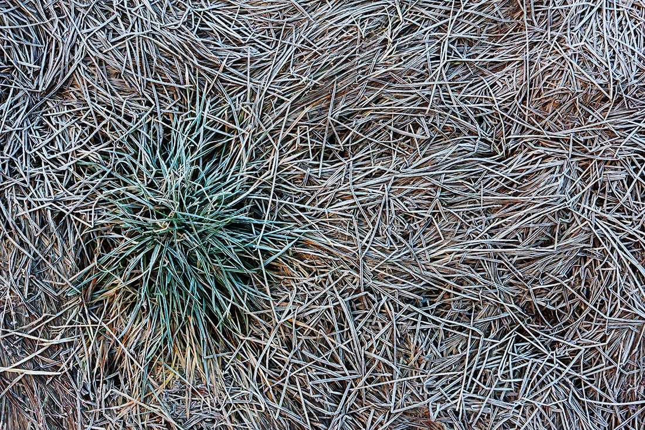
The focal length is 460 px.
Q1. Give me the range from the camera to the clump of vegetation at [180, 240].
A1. About 53.3 cm from the camera.

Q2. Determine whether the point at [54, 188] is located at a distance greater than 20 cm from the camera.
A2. Yes

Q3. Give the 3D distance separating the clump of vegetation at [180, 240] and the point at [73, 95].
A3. Estimated: 22.5 cm.

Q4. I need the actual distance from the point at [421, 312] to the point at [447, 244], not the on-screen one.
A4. Best guess: 8.7 cm.

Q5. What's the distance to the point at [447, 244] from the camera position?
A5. Somewhere near 55.6 cm.

